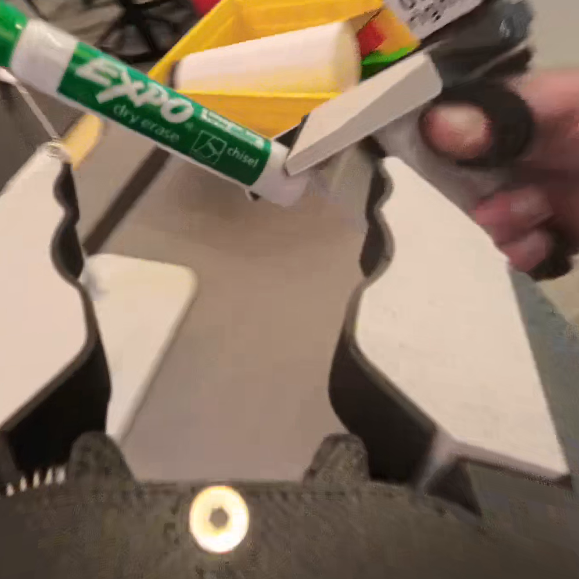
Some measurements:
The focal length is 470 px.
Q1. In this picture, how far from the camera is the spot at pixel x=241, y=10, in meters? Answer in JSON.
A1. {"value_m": 0.569}

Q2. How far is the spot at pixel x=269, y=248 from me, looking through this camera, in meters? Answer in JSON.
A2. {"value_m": 0.431}

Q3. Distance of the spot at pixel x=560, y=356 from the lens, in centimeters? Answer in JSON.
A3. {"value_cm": 8.1}

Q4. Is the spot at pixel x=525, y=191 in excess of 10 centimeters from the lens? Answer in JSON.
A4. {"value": true}

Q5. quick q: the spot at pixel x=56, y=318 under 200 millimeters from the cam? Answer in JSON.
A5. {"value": true}

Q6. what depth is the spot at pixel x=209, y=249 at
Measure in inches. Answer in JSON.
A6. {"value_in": 18.0}

